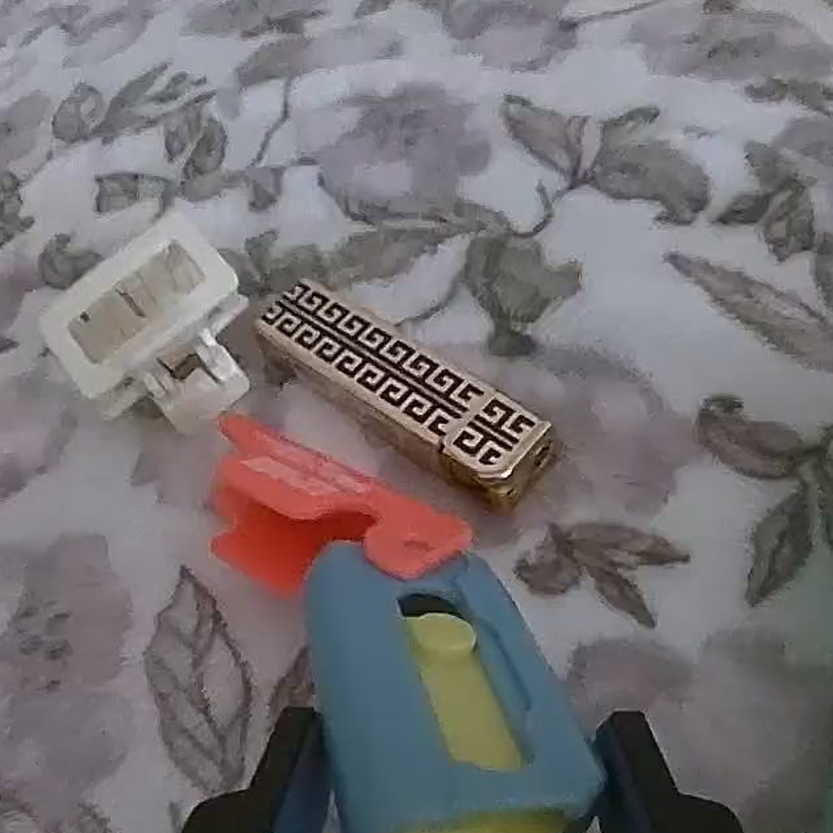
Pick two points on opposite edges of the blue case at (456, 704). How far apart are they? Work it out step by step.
Real size ≈ 3.2 cm
Opposite edges: (324, 729), (559, 685)
Size in pixels = √((559 − 324)² + (729 − 685)²) = 239 px
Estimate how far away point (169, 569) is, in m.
0.188
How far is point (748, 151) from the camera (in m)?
0.210
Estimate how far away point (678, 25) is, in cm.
25.6
